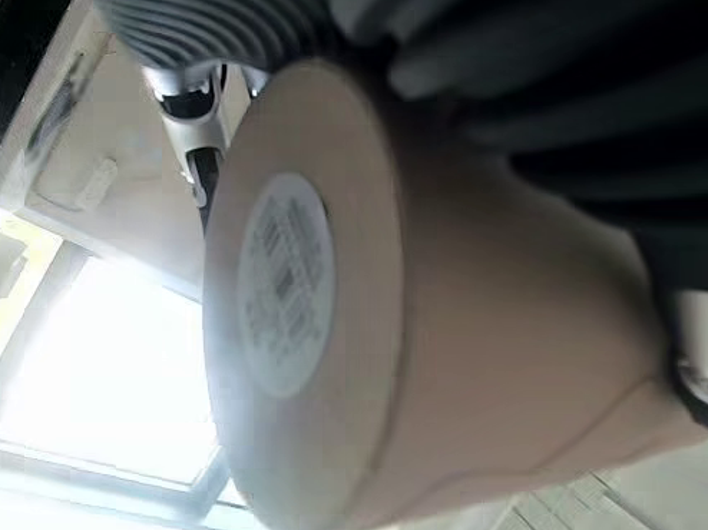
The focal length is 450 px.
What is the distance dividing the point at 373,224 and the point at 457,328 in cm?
2.1

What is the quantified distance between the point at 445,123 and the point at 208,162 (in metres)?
0.149

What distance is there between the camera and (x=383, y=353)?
0.068 meters

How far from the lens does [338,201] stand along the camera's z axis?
0.076 m

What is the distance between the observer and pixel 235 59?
93 mm

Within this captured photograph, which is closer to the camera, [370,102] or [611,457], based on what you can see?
[370,102]

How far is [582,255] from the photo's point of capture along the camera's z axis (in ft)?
0.263

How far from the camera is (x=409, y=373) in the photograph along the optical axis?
0.066m

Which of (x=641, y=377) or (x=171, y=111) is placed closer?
(x=641, y=377)

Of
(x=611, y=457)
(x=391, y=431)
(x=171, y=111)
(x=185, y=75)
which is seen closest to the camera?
(x=391, y=431)

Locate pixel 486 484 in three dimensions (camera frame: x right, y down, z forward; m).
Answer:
(0.024, 0.040, 0.080)

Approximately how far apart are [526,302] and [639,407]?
4.0 cm

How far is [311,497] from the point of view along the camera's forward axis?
0.253 feet

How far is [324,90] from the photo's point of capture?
3.04 inches

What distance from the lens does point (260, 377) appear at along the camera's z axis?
0.306 feet

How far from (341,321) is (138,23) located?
2.82 inches

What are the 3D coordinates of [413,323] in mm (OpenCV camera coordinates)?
(9, 9, 66)

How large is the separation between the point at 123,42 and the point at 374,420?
9.8cm

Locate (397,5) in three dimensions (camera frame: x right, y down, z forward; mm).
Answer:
(5, -31, 56)

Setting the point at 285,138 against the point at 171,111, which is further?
the point at 171,111

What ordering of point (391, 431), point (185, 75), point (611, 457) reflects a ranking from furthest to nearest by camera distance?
point (185, 75) > point (611, 457) > point (391, 431)

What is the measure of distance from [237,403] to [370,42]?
78 mm

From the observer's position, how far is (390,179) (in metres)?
0.068
